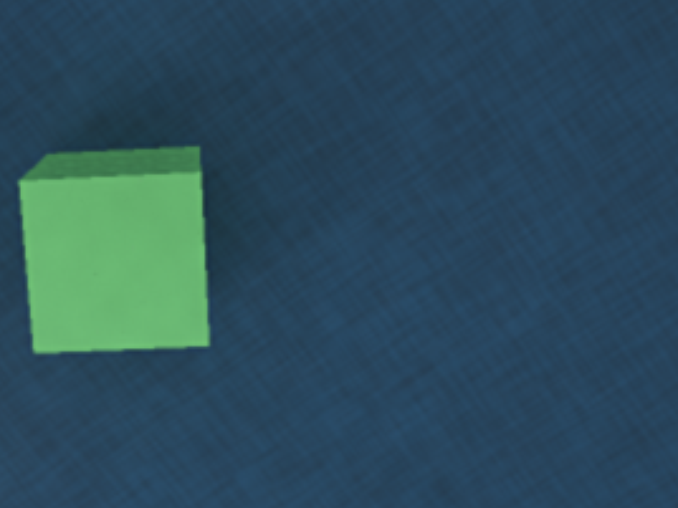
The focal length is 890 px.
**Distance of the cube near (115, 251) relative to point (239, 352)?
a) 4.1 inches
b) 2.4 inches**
b

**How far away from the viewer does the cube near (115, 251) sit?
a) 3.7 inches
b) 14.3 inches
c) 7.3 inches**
c

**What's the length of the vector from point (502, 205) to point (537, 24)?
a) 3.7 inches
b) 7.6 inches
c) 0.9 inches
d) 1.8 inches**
d

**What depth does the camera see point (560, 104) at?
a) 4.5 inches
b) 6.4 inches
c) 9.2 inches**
c

